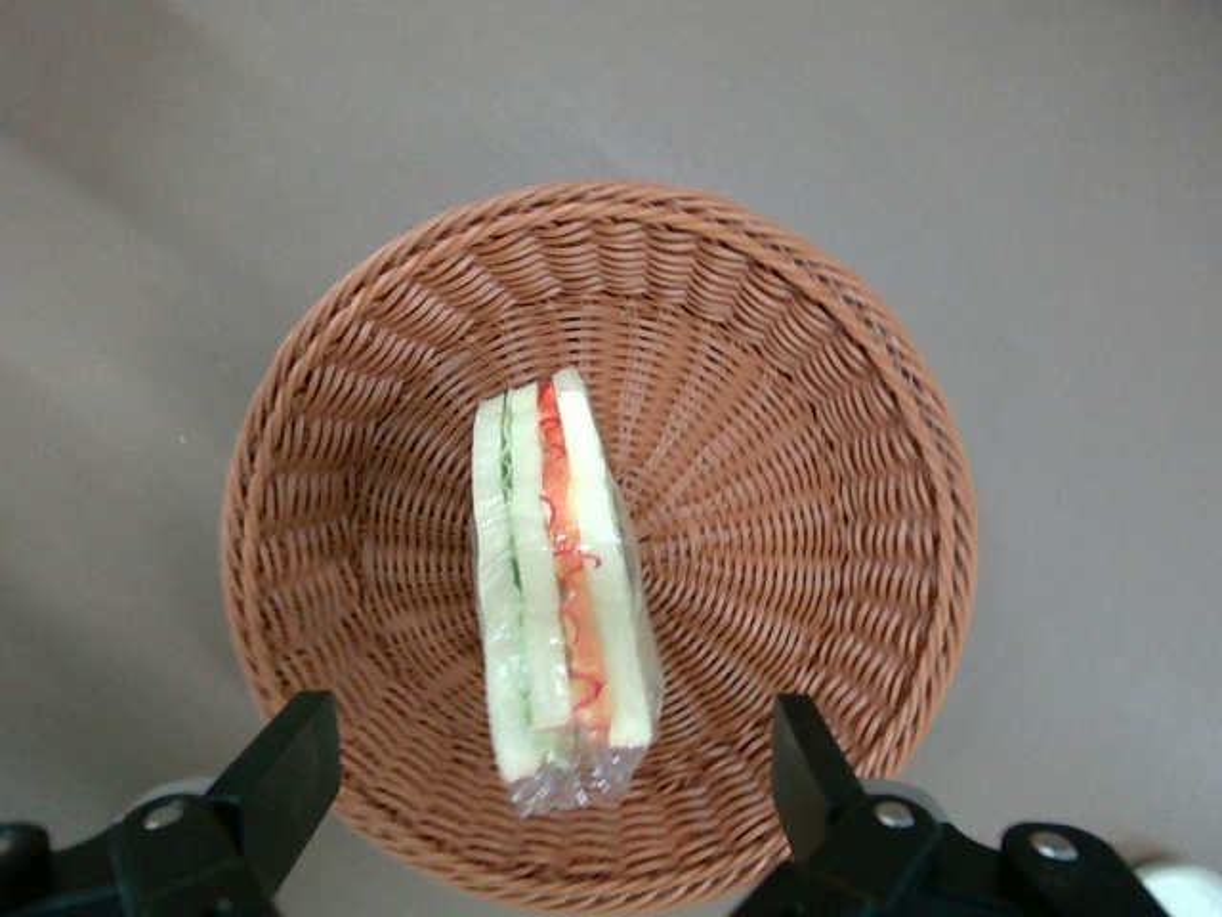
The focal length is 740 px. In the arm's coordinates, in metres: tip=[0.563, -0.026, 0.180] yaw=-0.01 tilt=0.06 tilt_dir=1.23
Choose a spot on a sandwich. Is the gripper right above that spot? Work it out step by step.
Sandwich: pixel (554, 574)
Going straight down, the gripper lands at: (572, 609)
Error right in the image ≈ -0.006 m
Error up in the image ≈ 0.010 m
Image right, in the arm's axes = (cos(yaw), sin(yaw)) = (cos(-0.01), sin(-0.01)) = (1.000, -0.010)
Image up, in the arm's axes = (-sin(yaw), cos(yaw)) = (0.010, 1.000)
Move = error right × image right + error up × image up = -0.006 × (1.000, -0.010) + 0.010 × (0.010, 1.000) = (-0.006, 0.010) m
Goal = tip + move = (0.563, -0.026) + (-0.006, 0.010) = (0.557, -0.016) m
Length of the move = √((-0.006)² + 0.010²) = 0.012 m
Lined up (within 0.02 m)? 0.012 < 0.02, so yes
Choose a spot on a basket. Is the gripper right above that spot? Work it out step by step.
Basket: pixel (802, 478)
Going straight down, the gripper lands at: (572, 609)
Error right in the image ≈ 0.098 m
Error up in the image ≈ 0.031 m
Image right, in the arm's axes = (cos(yaw), sin(yaw)) = (cos(-0.01), sin(-0.01)) = (1.000, -0.010)
Image up, in the arm's axes = (-sin(yaw), cos(yaw)) = (0.010, 1.000)
Move = error right × image right + error up × image up = 0.098 × (1.000, -0.010) + 0.031 × (0.010, 1.000) = (0.098, 0.030) m
Goal = tip + move = (0.563, -0.026) + (0.098, 0.030) = (0.661, 0.004) m
Length of the move = √(0.098² + 0.030²) = 0.102 m
Lined up (within 0.02 m)? 0.102 ≥ 0.02, so no
